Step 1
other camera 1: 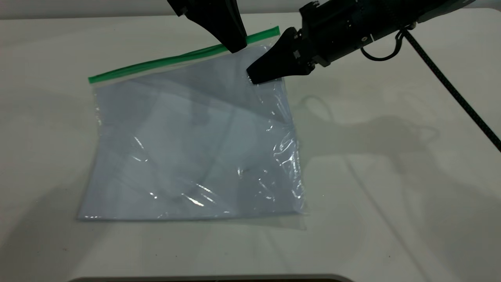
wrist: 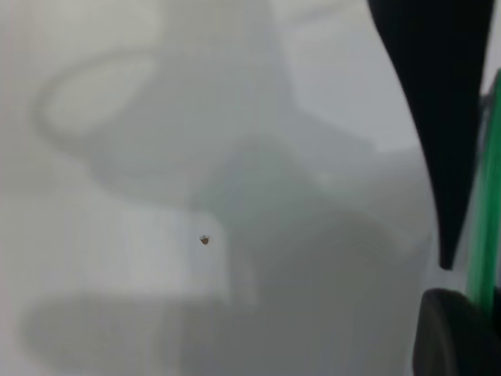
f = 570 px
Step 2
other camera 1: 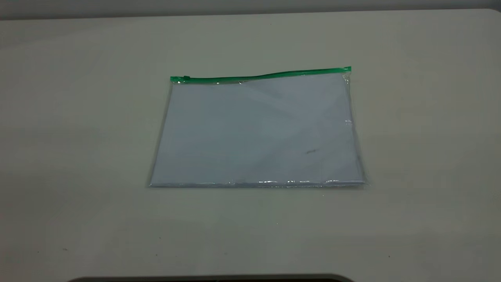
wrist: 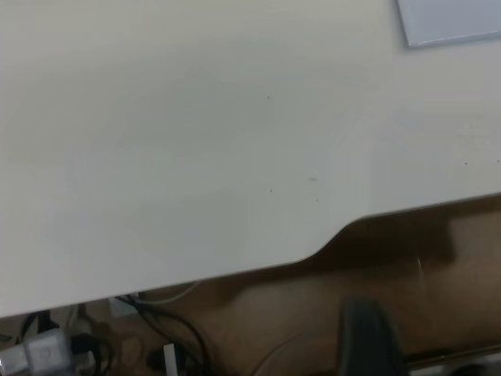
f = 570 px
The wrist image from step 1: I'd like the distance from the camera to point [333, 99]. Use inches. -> 13.2
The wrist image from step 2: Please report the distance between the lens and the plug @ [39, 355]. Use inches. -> 45.0
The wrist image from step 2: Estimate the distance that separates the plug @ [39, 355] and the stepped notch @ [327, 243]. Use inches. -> 35.4
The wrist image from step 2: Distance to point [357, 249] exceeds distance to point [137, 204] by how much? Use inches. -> 32.2
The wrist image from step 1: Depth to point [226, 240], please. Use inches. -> 11.8
